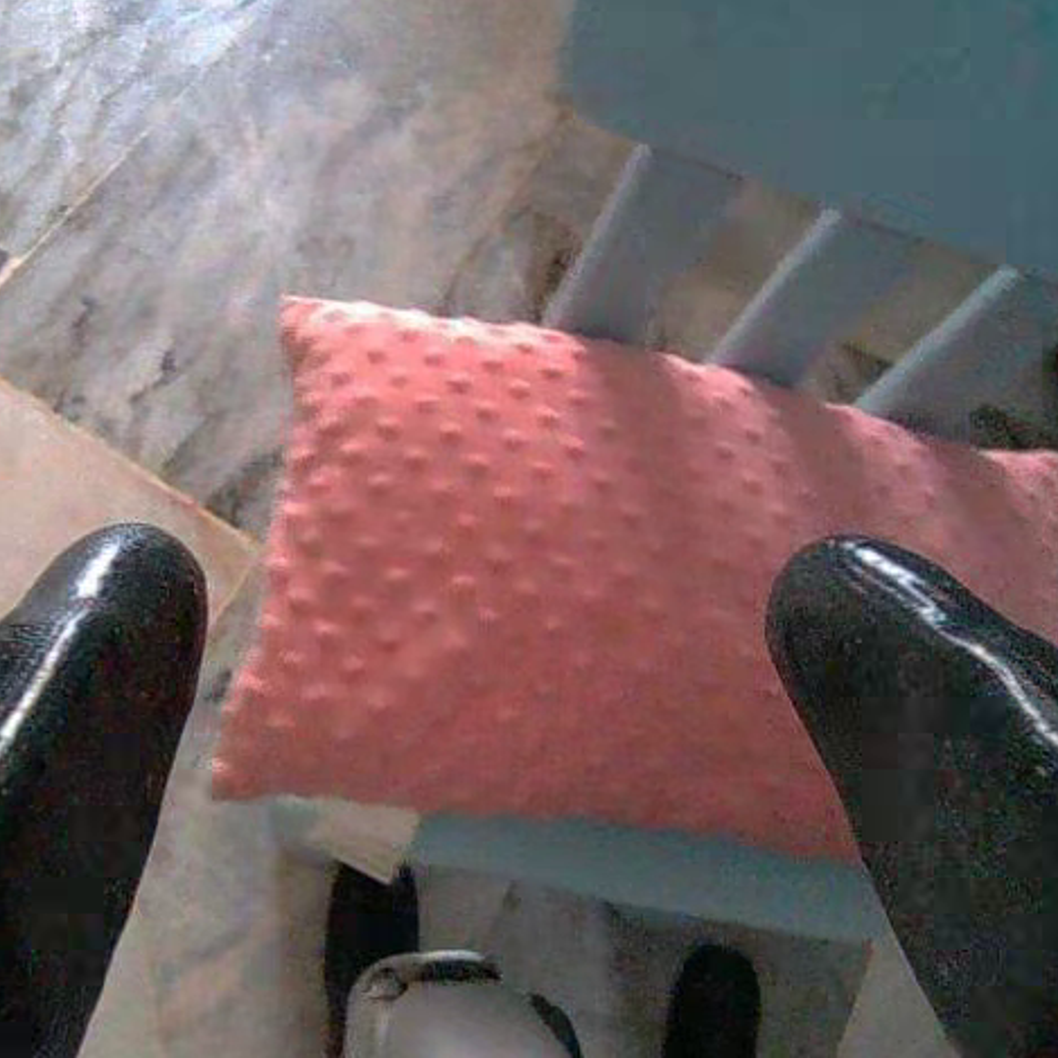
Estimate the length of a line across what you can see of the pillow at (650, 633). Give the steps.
Real size ~ 21.2 cm
Edge pixels: (625, 824), (688, 361)
Apparent size = sqrt((688 - 625)**2 + (824 - 361)**2) = 467 px
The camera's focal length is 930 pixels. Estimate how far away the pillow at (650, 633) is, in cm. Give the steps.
Distance from the camera = focal length * real size / apparent size = 930 * 21.2 / 467 = 42.2 cm
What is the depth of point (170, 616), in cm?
9.2
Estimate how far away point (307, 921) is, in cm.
65.6
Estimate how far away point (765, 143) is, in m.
0.35
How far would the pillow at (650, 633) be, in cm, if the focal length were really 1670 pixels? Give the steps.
Distance from the camera = focal length * real size / apparent size = 1670 * 21.2 / 467 = 75.8 cm
